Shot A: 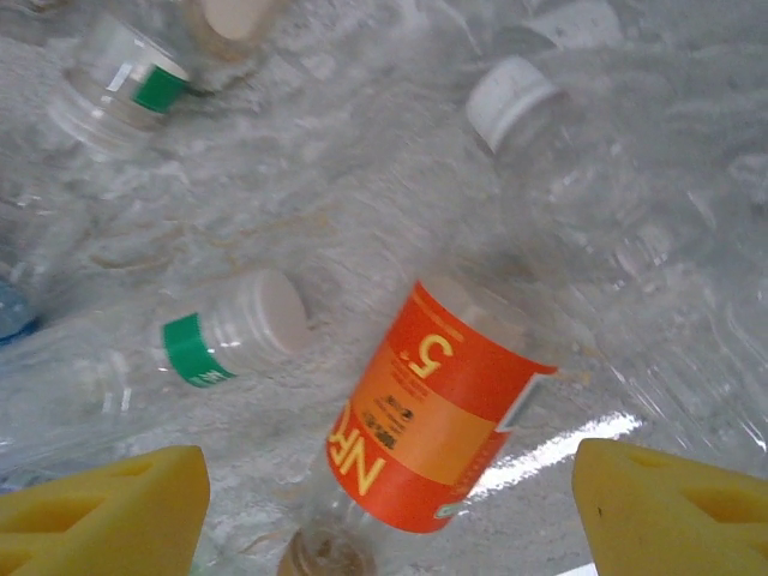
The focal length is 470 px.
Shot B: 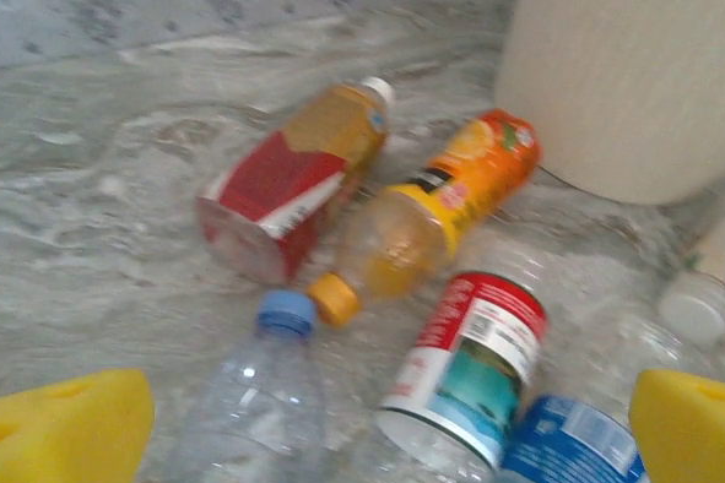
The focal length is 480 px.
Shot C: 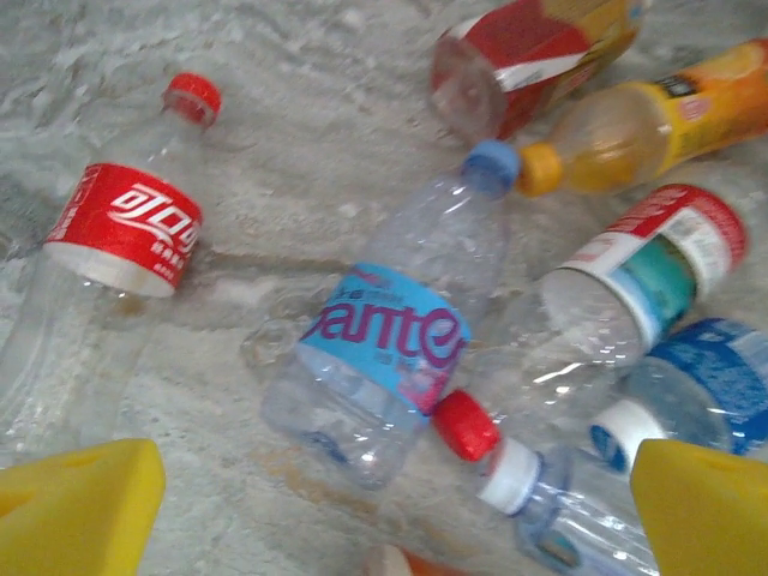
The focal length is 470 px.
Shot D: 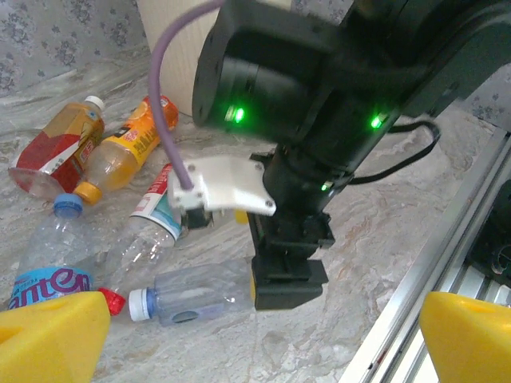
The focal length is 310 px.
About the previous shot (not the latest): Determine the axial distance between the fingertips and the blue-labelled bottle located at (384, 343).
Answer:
9.9 cm
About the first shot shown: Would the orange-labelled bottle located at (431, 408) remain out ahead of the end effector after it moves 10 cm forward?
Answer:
nope
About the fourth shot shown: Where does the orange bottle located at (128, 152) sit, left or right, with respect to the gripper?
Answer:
left
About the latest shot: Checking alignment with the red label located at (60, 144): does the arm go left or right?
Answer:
left
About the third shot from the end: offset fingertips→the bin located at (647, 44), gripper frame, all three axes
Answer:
15.8 cm to the right, 4.1 cm up, 24.2 cm forward
